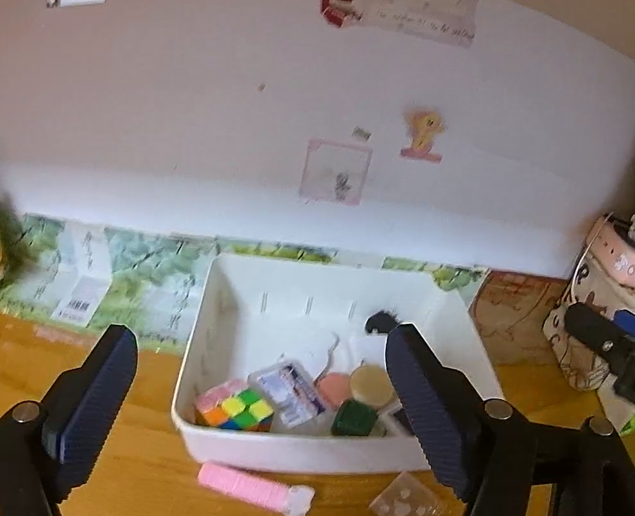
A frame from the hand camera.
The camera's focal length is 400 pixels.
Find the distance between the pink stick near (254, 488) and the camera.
Roughly 12.0 in.
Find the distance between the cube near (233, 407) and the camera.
Roughly 13.2 in.
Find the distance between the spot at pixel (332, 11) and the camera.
Roughly 13.2 in.
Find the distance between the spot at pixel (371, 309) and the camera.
Roughly 20.9 in.
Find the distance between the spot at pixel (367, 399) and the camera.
Roughly 15.6 in.
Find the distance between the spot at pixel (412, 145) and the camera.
Roughly 16.5 in.
